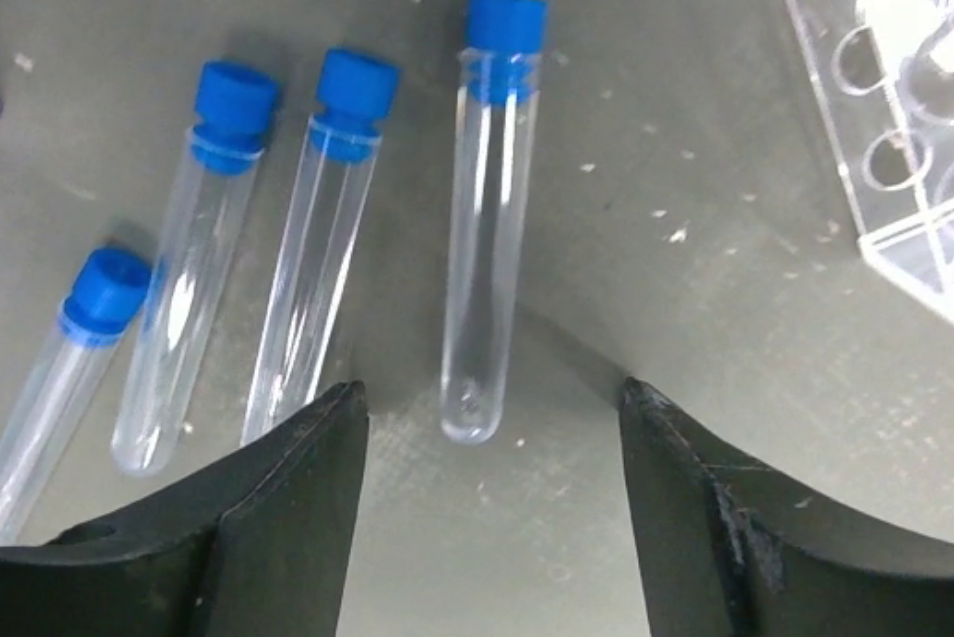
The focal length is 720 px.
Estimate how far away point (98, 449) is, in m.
0.161
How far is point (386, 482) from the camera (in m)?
0.162
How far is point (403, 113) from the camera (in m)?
0.131
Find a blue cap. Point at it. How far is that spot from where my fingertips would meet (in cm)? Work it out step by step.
Where the fingertips would meet: pixel (490, 402), depth ≈ 14.9 cm
Blue cap: pixel (104, 300), depth ≈ 13.8 cm
Forward = object depth − fingertip depth = 13.8 − 14.9 = -1.1 cm
Right of the fingertips ≈ -7.4 cm
Down from the fingertips ≈ -2.1 cm
Straight-line distance = √(forward² + right² + down²) = √((-1.1)² + (-7.4)² + (-2.1)²) = 7.8 cm
